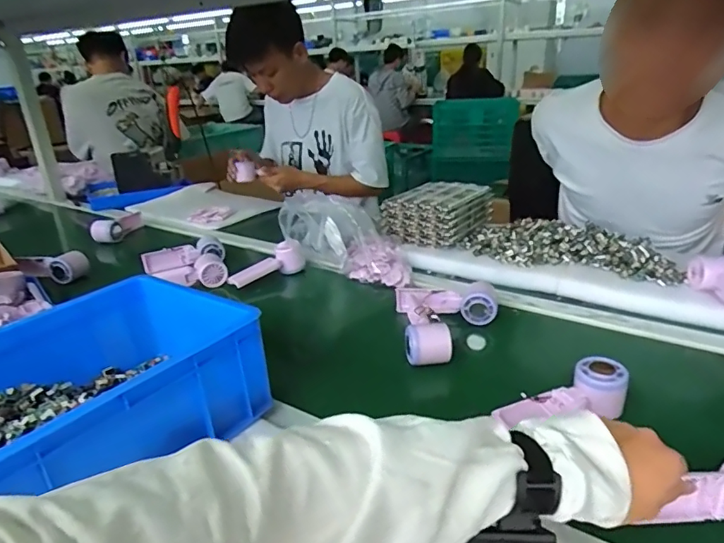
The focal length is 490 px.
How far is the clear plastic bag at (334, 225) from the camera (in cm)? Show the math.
Edges: (285, 198), (348, 255)
Real span ≈ 17.4 cm
Span in the image = √((348 - 285)² + (255 - 198)²) = 85 px
Distance from the camera = focal length · real span / span in the image = 490 · 17.4 / 85 = 100.3 cm
